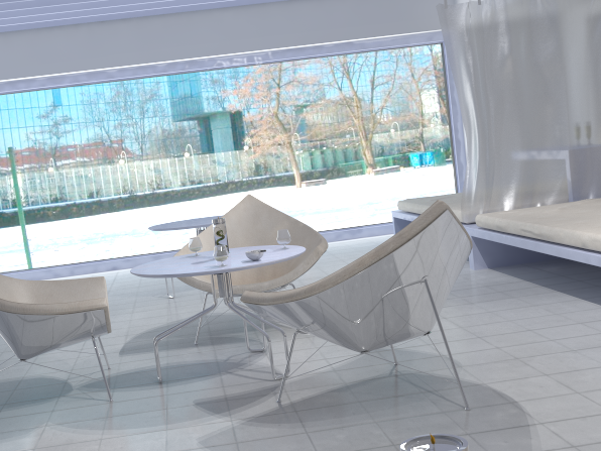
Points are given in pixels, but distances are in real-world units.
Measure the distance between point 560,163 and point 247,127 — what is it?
4.96m

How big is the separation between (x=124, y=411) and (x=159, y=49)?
566cm

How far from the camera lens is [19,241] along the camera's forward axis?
409 inches

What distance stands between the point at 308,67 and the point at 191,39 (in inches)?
90.1

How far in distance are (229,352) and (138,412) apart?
38.9 inches

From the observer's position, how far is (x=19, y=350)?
3871 millimetres

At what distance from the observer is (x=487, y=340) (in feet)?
14.0

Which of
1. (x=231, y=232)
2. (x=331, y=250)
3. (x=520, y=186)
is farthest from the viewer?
(x=331, y=250)

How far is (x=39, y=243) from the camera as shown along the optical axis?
1042 centimetres

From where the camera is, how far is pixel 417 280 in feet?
10.8

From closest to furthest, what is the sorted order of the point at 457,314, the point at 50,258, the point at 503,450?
the point at 503,450 → the point at 457,314 → the point at 50,258

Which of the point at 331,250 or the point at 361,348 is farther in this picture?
the point at 331,250

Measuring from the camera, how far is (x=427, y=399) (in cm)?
342

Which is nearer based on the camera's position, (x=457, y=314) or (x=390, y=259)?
(x=390, y=259)

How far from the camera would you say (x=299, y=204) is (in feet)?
35.6

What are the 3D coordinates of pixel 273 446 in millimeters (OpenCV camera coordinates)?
(-93, 758, 3058)

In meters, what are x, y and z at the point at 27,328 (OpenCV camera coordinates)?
(-1.16, 0.44, 3.75)

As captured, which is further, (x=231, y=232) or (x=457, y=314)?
(x=231, y=232)

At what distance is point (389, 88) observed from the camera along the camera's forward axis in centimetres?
1091

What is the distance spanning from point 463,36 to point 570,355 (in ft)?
10.1

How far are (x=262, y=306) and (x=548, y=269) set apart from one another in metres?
3.19

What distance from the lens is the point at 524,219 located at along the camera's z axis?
5565mm

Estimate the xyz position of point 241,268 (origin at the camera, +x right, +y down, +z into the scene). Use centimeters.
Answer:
(-25, 18, 378)
